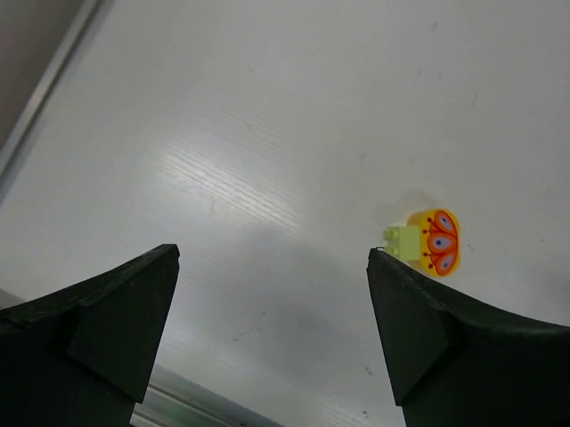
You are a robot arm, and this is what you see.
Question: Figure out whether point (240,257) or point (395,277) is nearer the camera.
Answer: Point (395,277).

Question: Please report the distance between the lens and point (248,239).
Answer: 0.343 m.

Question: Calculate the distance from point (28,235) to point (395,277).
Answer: 0.359 m.

